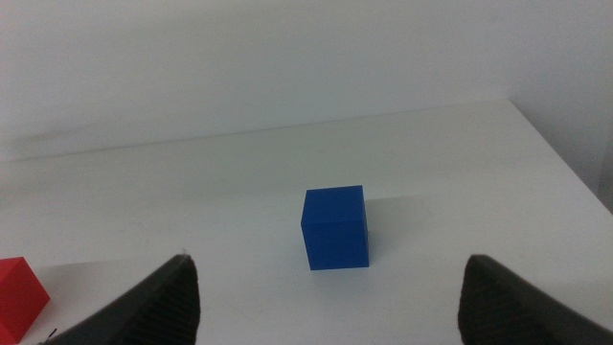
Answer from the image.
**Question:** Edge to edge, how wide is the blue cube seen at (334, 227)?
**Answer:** around 5.0cm

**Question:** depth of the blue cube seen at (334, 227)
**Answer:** around 33.6cm

